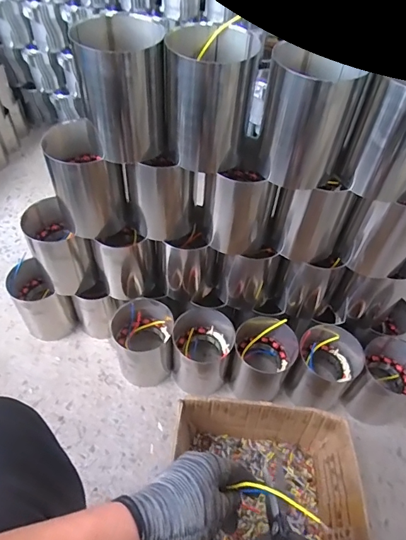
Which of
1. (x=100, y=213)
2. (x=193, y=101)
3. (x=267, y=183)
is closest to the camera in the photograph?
(x=193, y=101)

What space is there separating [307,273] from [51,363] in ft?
1.92

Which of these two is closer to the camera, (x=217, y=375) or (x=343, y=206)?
(x=343, y=206)

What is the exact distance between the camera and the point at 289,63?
0.57 metres

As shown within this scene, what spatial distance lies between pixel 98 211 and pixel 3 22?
84.3 cm

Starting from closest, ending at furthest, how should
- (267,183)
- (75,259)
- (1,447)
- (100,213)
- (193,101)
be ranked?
1. (1,447)
2. (193,101)
3. (267,183)
4. (100,213)
5. (75,259)

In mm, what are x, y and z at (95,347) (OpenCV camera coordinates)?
(-245, 178, 939)

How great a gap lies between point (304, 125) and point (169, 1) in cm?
76.9

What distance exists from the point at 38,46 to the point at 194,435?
117.2 centimetres

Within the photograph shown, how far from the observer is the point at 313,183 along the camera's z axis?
61.6cm

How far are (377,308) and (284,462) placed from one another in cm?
35.0

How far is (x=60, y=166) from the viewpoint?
640mm

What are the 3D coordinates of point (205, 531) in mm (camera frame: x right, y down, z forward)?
(3, 242, 381)

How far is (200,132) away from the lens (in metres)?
0.59

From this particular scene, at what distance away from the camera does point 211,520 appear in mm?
386

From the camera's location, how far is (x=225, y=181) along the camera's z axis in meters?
0.65

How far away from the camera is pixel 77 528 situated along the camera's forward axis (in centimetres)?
34.3

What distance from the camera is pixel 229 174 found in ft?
2.40

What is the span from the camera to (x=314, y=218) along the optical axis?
67.6 centimetres

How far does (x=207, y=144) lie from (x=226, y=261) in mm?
254

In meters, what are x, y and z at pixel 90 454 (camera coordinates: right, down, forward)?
(-0.220, 0.360, 0.804)

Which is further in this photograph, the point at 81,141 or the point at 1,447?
the point at 81,141

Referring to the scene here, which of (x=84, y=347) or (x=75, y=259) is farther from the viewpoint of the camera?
(x=84, y=347)
